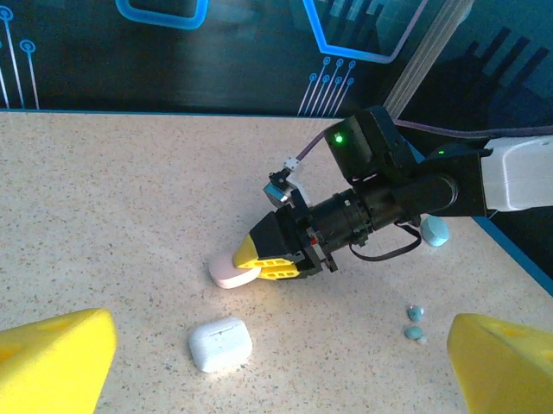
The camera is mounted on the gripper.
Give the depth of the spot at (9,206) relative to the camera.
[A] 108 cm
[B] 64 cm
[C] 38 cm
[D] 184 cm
C
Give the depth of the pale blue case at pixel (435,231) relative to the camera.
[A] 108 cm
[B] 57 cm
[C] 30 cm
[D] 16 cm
B
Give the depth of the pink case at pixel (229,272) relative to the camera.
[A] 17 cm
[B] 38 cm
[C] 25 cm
B
